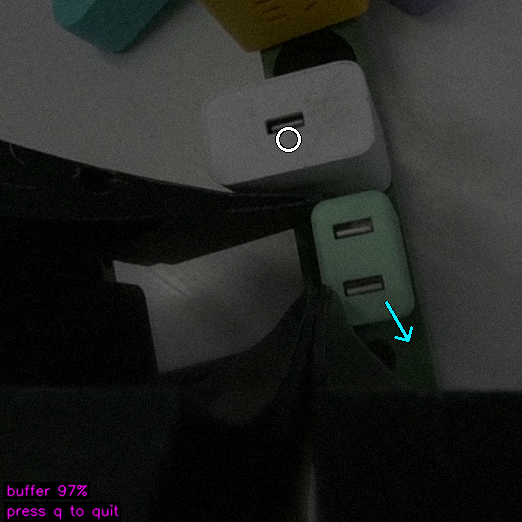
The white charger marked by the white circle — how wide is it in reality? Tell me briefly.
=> Just about 37mm.
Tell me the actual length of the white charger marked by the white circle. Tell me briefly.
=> Around 55mm long.
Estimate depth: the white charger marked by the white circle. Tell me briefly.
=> 157mm from the camera.
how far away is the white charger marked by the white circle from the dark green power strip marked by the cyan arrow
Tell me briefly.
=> Roughly 93mm in a straight line.
